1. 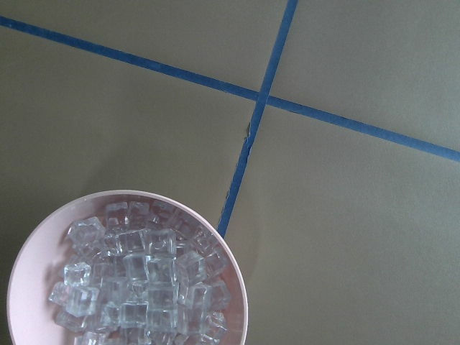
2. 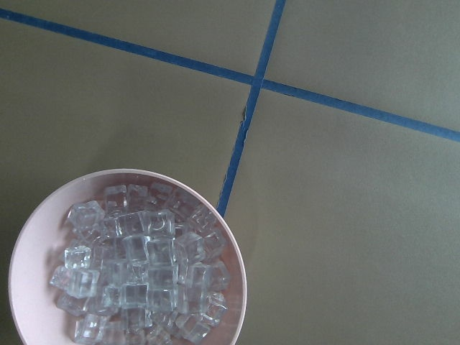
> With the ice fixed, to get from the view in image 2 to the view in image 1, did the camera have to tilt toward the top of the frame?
yes
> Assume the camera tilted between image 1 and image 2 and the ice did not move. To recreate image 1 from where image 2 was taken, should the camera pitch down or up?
up
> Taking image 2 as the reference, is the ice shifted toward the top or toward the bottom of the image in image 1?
toward the bottom
